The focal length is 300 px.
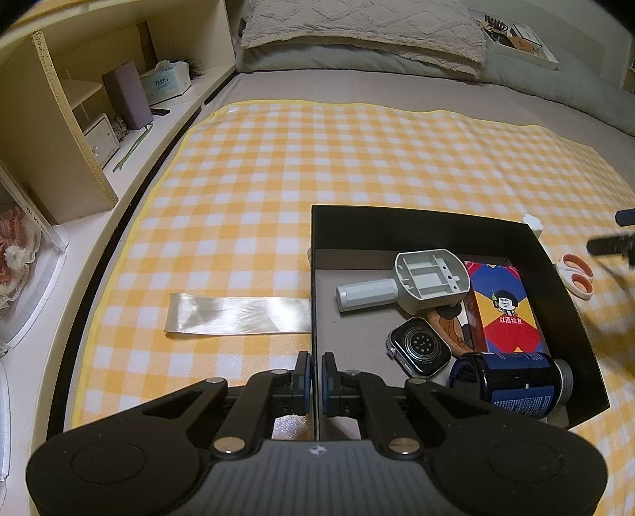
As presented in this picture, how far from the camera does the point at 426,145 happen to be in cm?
42.0

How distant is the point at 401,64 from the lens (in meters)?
0.660

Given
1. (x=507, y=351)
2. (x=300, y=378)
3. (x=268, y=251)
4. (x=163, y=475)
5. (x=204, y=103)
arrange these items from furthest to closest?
1. (x=204, y=103)
2. (x=268, y=251)
3. (x=507, y=351)
4. (x=300, y=378)
5. (x=163, y=475)

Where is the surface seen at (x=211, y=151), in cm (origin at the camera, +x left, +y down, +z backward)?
(15.6, -20.3, -38.7)

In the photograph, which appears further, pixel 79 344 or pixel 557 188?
pixel 557 188

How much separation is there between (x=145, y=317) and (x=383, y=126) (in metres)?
0.460

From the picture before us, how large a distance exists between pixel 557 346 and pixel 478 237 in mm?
119

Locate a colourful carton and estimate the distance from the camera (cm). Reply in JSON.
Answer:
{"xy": [504, 302], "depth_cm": 21.0}

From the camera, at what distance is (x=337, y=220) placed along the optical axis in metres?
0.218

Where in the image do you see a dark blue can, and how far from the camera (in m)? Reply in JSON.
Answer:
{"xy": [512, 381], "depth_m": 0.144}

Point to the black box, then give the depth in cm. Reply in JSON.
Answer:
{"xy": [397, 218], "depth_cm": 21.8}

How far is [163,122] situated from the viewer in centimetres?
43.3

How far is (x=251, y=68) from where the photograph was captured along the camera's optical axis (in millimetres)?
666

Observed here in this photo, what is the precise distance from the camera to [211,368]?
0.204m

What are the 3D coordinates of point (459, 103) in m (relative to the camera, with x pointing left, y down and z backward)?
(-0.344, -0.446, -0.551)

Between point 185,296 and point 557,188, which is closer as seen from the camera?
point 185,296

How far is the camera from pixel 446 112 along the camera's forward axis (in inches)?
19.00

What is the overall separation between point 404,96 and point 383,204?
0.434 meters

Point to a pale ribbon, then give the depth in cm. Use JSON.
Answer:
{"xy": [238, 314], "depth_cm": 23.0}

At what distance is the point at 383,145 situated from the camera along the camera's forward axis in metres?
0.408

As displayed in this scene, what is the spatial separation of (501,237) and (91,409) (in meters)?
0.386
